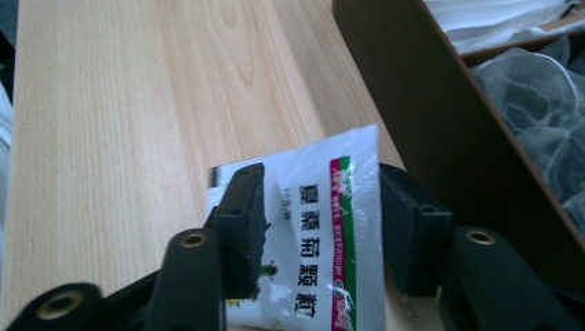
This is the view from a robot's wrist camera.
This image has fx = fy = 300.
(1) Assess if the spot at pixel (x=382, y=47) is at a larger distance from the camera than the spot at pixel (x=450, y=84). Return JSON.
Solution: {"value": true}
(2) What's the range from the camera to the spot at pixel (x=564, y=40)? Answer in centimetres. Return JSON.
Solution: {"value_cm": 12.0}
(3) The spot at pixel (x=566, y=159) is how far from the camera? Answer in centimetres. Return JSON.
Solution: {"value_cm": 9.9}
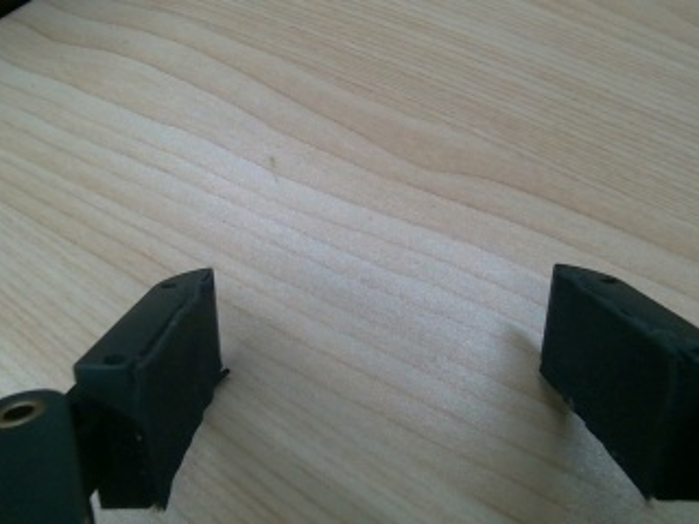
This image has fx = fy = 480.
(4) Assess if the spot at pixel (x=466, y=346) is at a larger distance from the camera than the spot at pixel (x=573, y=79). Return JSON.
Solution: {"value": false}
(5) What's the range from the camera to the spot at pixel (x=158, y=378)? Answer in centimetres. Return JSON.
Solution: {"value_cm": 6.4}
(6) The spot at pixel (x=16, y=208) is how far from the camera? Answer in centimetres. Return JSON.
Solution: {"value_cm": 12.5}
